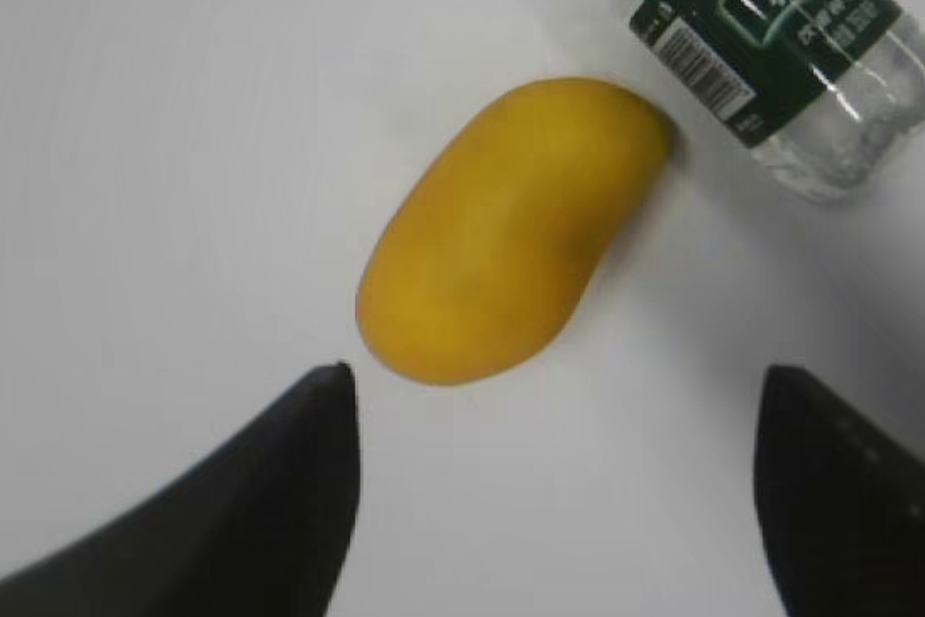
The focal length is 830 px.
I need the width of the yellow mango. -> About 2.4 inches.
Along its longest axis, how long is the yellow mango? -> About 4.3 inches.
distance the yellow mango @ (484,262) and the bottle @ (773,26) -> About 4.1 inches.
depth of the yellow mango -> About 9.6 inches.
